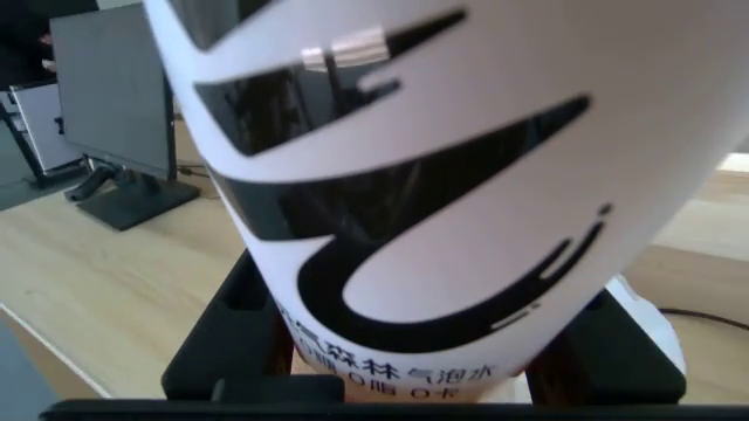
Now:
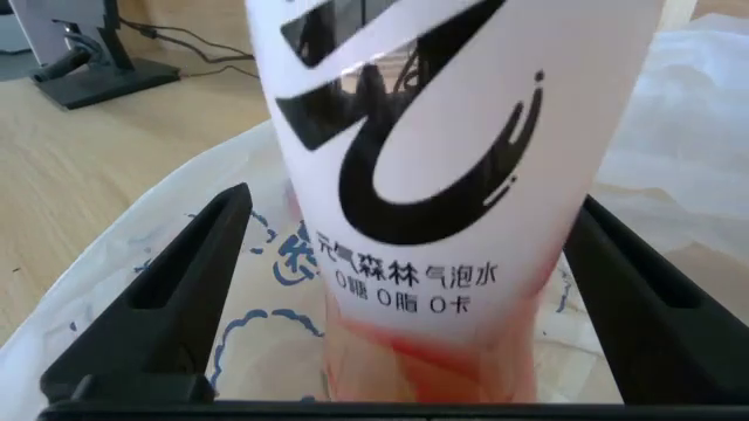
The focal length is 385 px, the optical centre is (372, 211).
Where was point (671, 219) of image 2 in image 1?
hidden
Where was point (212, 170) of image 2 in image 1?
hidden
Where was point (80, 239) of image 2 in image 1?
hidden
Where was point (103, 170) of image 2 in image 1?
[185, 289]
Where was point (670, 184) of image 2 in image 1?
hidden
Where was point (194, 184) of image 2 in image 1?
hidden
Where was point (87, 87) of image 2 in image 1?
[127, 209]
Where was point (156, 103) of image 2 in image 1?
[194, 224]
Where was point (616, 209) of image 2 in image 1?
hidden
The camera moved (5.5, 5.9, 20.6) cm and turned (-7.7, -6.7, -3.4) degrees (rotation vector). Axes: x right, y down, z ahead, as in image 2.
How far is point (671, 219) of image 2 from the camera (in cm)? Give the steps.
Same point in image 1: hidden, so can't triangulate
Depth ≈ 18.1 cm
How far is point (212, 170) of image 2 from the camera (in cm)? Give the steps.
Same point in image 1: hidden, so can't triangulate
Depth ≈ 15.0 cm
